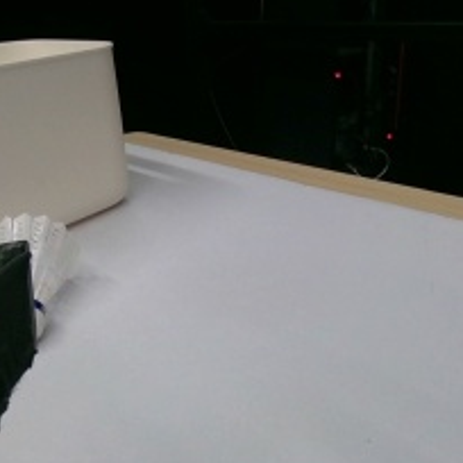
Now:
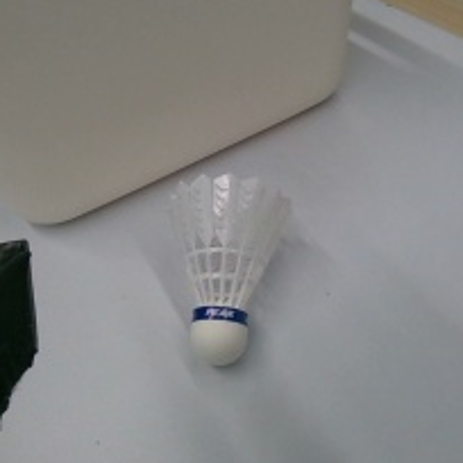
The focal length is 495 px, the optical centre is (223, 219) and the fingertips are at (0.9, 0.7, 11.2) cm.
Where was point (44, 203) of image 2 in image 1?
out of view
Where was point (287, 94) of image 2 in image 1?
[83, 194]
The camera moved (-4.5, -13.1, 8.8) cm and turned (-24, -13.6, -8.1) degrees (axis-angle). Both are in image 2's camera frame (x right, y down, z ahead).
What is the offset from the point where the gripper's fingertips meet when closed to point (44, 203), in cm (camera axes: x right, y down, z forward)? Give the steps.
Same point in image 1: out of view, so can't triangulate
Depth ≈ 27.1 cm
Right of the camera = (x − centre x) × depth / focal length = (44 − 223) × 27.1 / 495 = -9.8 cm
Down from the camera = (y − centre y) × depth / focal length = (203 − 219) × 27.1 / 495 = -0.9 cm
From the fingertips = (right, down, depth) − fingertips = (-9.8, -0.9, 27.1) − (0.9, 0.7, 11.2) = (-10.7, -1.6, 15.9) cm
Would closing now pinch that exact spot? no
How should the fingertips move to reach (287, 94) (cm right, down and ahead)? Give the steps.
Same point in image 1: (83, 194)
Lens distortion: small
With the camera's turn undone = (83, 194) rotated by (24, 13.6, 8.1) degrees = (217, -40)
Disparity in y = -40 − 94 = -134 px
Pixels from centre = -40 − 219 = -259 px
Depth = (focal length × move down − pixels from centre × move ahead) / disparity = (495 × (-13.1) − (-259) × 8.8) / (-134) = (-6484.5 − (-2279.2)) / (-134) = -4205.3 / (-134) = 31.4 cm
Right of the camera = (x − centre x) × depth / focal length = (287 − 223) × 31.4 / 495 = 4.1 cm
Down from the camera = (y − centre y) × depth / focal length = (94 − 219) × 31.4 / 495 = -7.9 cm
From the fingertips = (right, down, depth) − fingertips = (4.1, -7.9, 31.4) − (0.9, 0.7, 11.2) = (3.2, -8.6, 20.2) cm
Would closing now pinch that exact spot? no
